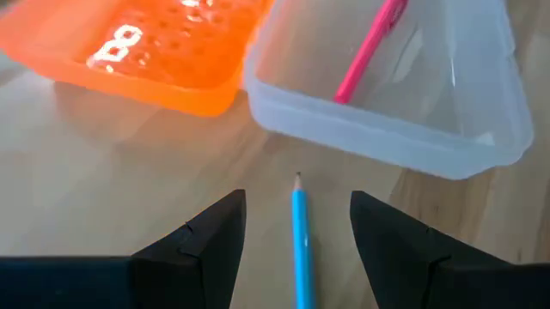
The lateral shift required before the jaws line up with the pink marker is 3 cm right.
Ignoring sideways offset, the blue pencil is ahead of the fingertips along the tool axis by 2 cm.
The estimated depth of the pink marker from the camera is 17 cm.
